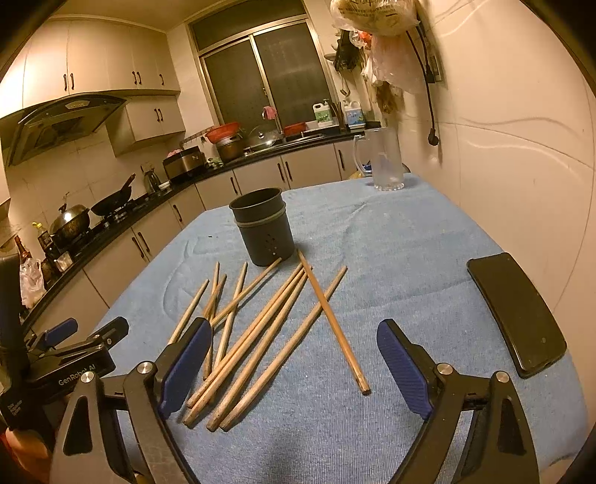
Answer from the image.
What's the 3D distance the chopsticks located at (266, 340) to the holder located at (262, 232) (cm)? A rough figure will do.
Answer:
16 centimeters
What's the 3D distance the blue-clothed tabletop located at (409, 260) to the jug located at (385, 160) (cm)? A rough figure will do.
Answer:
31 centimeters
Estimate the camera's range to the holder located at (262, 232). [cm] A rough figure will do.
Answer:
32 centimeters
